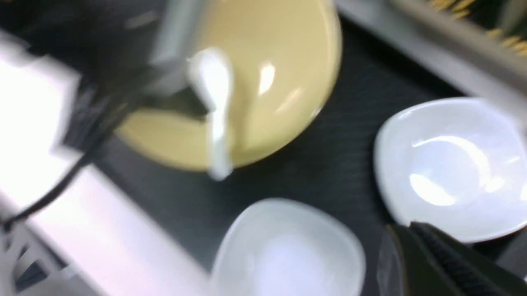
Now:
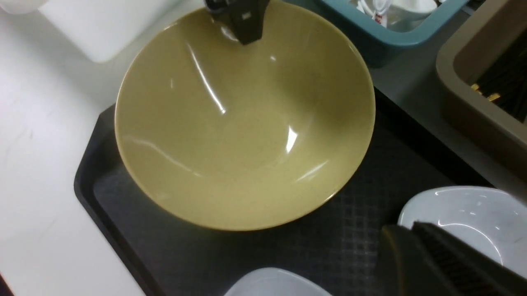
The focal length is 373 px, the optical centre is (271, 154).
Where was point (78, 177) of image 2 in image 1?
hidden
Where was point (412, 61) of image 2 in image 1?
out of view
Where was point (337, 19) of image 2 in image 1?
out of view
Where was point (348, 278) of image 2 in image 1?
[339, 201]
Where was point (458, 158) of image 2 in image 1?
[434, 72]
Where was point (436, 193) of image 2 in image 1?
[411, 112]
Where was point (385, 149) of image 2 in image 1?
[363, 74]
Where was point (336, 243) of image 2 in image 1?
[325, 172]
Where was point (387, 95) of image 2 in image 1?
[361, 18]
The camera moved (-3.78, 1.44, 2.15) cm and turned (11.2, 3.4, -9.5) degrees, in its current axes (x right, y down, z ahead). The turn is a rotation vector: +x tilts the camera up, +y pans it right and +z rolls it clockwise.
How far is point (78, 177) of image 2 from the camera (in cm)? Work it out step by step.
Same point in image 1: hidden, so can't triangulate
Depth ≈ 38.4 cm
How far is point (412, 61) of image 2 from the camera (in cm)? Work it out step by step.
Same point in image 1: out of view, so can't triangulate
Depth ≈ 41.5 cm
